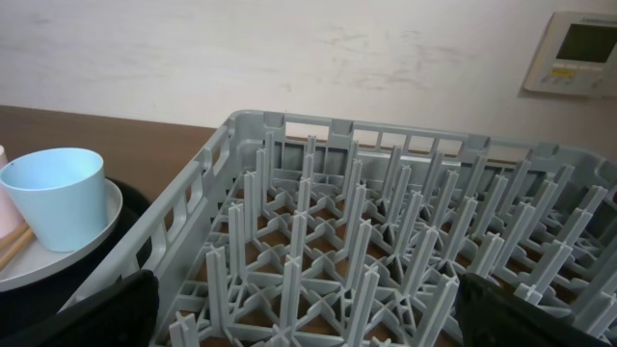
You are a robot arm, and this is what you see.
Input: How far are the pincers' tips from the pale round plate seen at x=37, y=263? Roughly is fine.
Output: 13 inches.
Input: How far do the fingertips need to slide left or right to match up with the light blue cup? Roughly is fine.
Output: 10 inches to the left.
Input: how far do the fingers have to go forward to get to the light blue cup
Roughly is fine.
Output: 8 inches.
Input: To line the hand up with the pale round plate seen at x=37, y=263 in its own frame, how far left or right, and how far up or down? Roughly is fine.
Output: 10 inches to the left / 5 inches down.
